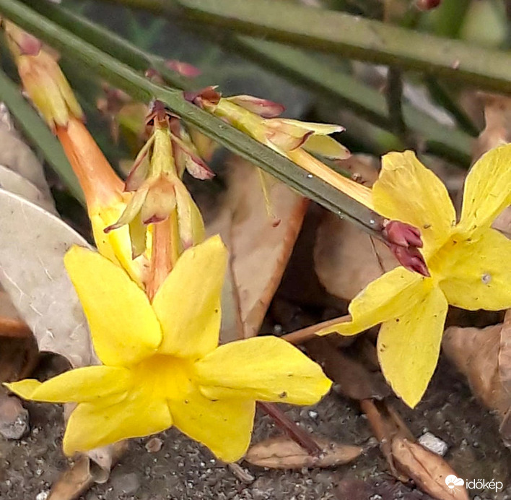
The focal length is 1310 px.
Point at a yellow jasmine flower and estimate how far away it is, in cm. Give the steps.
Position in the image: (170, 360)
Edges: (9, 384), (329, 384)
Apparent span = 329 - 9 = 320 px
Actual span ≈ 2.3 cm
Depth = focal length × actual span / apparent span = 1310 × 2.3 / 320 = 9.4 cm
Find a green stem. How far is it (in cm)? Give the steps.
Position in the image: (349, 93)
Edges: (215, 37), (468, 152)
Apparent span = √((468 - 215)² + (152 - 37)²) = 278 px
Actual span ≈ 2.9 cm
Depth = focal length × actual span / apparent span = 1310 × 2.9 / 278 = 13.7 cm
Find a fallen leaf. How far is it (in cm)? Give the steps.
Position in the image: (254, 246)
Edges: (244, 337), (255, 168)
Apparent span = √((255 - 244)² + (337 - 168)²) = 169 px
Actual span ≈ 1.6 cm
Depth = focal length × actual span / apparent span = 1310 × 1.6 / 169 = 12.4 cm
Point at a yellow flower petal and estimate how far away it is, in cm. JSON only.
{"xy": [262, 372], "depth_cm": 9.4}
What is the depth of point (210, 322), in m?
0.096
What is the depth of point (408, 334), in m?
0.100
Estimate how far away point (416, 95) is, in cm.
16.7
